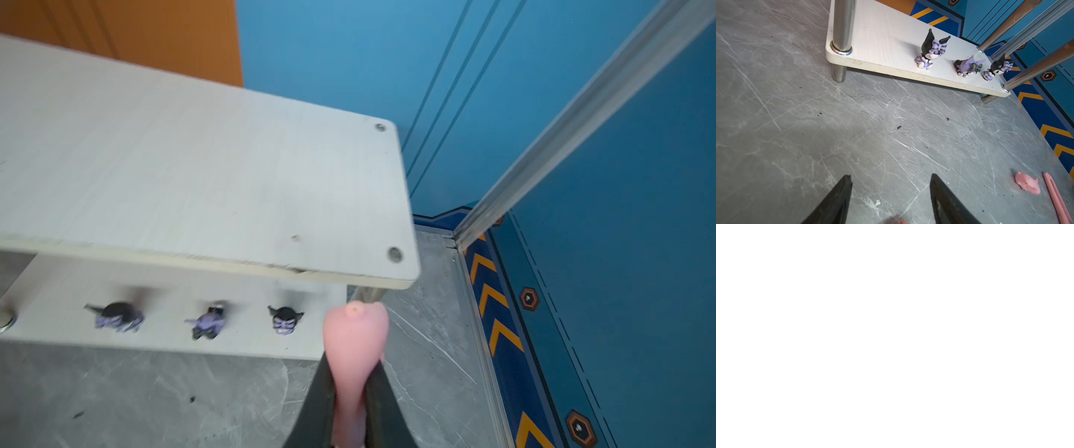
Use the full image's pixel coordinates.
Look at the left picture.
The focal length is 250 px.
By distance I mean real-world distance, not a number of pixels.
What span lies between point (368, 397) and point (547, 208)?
58.6 centimetres

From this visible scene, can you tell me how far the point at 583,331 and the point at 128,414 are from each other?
71.2 centimetres

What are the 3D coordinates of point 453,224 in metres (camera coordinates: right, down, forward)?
(0.301, 0.019, 0.723)

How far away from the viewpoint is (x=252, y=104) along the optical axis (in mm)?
270

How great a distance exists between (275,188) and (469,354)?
0.531 m

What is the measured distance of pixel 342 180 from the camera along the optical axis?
234mm

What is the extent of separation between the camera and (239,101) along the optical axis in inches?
10.58

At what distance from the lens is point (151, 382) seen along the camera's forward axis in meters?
0.392

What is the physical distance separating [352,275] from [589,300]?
1.500 ft

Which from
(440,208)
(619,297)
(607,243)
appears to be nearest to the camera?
(619,297)

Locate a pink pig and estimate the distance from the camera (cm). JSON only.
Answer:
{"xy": [356, 330], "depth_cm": 8.6}

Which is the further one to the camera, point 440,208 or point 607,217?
point 440,208

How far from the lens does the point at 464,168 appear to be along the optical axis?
575 mm

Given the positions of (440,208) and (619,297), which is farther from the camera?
(440,208)

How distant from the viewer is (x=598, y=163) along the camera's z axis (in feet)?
1.392

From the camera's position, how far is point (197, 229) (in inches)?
6.91

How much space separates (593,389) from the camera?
384mm

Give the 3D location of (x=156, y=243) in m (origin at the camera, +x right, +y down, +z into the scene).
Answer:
(-0.125, 0.017, 0.163)
